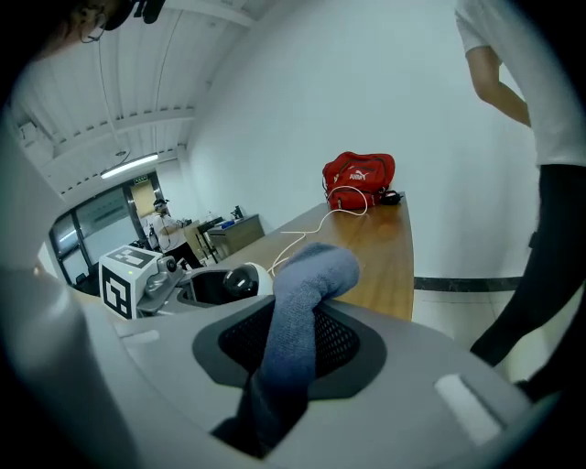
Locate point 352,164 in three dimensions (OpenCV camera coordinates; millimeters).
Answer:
(312, -354, 662)

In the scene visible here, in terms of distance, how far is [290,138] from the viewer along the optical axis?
101.1 centimetres

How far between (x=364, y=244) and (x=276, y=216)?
4.094 ft

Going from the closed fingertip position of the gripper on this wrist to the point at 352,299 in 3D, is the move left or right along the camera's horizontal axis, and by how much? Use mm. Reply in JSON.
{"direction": "right", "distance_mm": 99}

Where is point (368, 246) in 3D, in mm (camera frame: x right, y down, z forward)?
(183, 39, 316)

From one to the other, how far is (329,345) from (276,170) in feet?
4.404

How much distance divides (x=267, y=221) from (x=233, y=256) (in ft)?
3.620

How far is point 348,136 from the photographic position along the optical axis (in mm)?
752

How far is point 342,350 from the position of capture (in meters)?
0.060

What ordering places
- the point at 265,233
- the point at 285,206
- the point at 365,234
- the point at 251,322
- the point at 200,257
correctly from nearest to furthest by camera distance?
the point at 251,322 < the point at 365,234 < the point at 285,206 < the point at 265,233 < the point at 200,257

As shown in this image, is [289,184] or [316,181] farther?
[289,184]

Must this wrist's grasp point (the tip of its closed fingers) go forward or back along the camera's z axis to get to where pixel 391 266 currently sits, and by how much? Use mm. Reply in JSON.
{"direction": "forward", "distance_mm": 120}

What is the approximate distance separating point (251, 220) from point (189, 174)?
2.788 m

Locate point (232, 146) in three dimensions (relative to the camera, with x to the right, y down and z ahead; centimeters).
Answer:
(-77.7, -106.7, 149.7)

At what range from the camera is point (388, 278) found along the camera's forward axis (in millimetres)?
204

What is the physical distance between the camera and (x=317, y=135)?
2.856ft

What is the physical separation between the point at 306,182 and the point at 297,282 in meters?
1.107

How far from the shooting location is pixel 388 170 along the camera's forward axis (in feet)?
1.902

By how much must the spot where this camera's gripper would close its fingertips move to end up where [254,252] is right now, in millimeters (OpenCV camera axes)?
(-147, 29, 414)

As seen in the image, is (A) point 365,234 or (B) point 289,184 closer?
(A) point 365,234

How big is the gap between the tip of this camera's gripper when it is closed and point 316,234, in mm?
408

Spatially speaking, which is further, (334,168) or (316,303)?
(334,168)

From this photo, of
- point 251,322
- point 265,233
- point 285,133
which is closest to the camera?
point 251,322

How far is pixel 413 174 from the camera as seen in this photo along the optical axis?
2.013ft

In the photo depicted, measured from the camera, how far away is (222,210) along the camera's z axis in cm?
230.6

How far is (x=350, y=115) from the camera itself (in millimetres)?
680

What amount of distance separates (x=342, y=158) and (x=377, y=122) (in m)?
0.324
